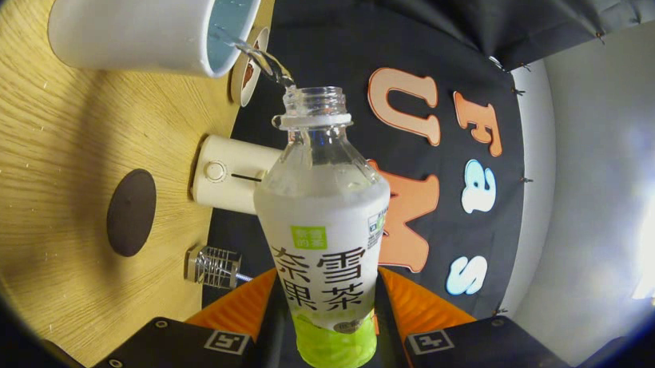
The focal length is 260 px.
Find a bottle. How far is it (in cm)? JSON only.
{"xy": [323, 191], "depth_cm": 8.6}
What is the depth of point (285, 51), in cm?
64.0
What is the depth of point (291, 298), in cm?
10.9
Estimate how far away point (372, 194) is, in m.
0.090
